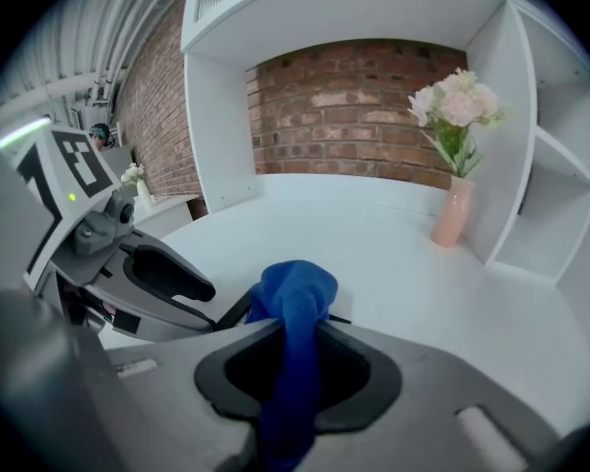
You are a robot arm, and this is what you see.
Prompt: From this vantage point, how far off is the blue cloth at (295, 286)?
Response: ~4.4 in

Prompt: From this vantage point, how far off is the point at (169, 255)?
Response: ~5.3 in

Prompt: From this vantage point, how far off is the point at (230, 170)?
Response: ~19.0 in

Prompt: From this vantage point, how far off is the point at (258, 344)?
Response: ~2.7 in

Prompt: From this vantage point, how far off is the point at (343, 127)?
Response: ~17.1 in

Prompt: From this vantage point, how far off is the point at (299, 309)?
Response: ~3.8 in

